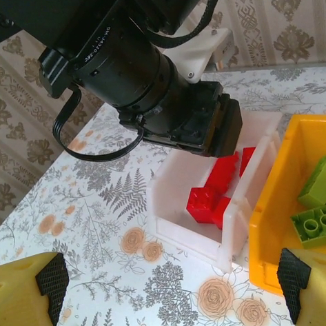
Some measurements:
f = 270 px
Left or right: which way must the jaws travel to line up with the yellow bin at <271, 199>?
a) right b) left
=> a) right
How far forward until the jaws are level with the yellow bin at <271, 199>?
a) 14.2 cm b) 7.6 cm
=> a) 14.2 cm
